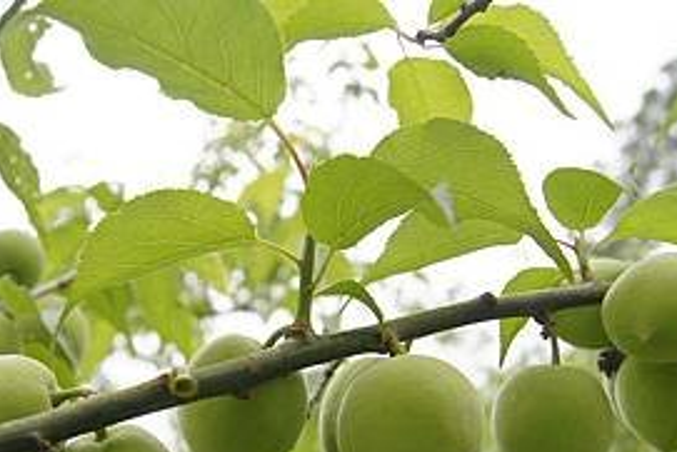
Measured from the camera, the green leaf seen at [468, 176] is 48.7 centimeters away.
